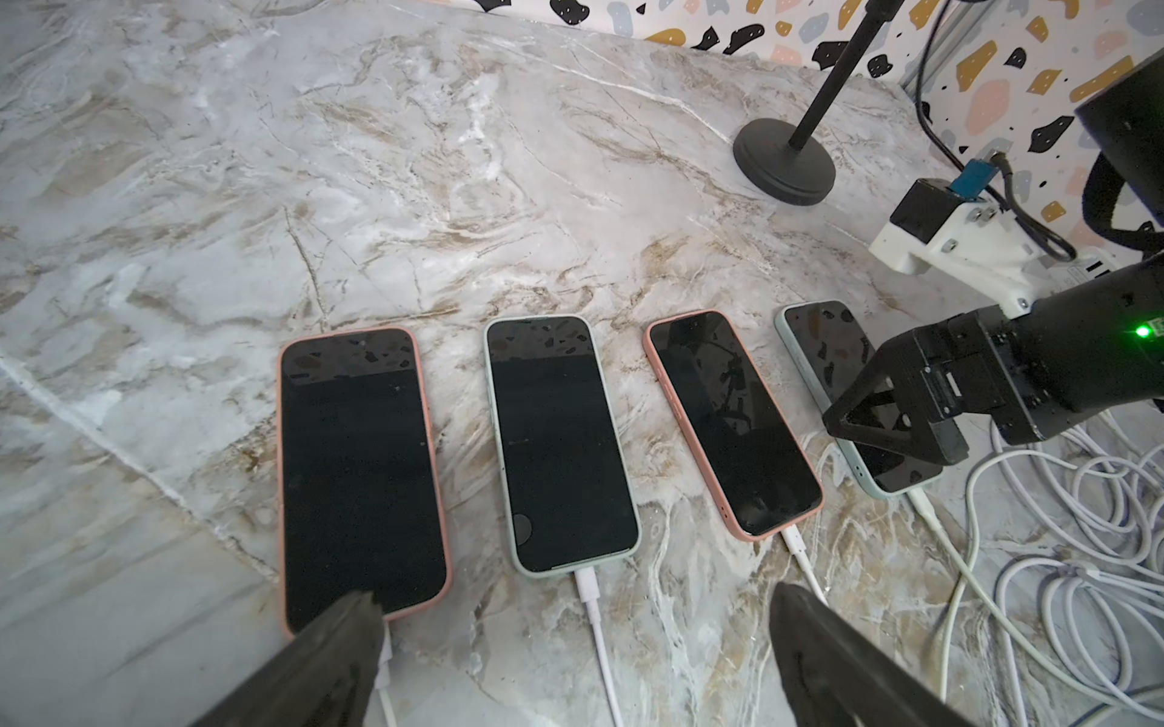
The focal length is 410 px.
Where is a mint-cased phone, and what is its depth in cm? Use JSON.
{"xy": [559, 441], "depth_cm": 24.0}
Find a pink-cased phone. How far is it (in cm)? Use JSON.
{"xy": [359, 472], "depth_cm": 20.9}
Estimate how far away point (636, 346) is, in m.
0.296
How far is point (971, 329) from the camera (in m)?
0.206
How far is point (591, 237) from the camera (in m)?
0.333
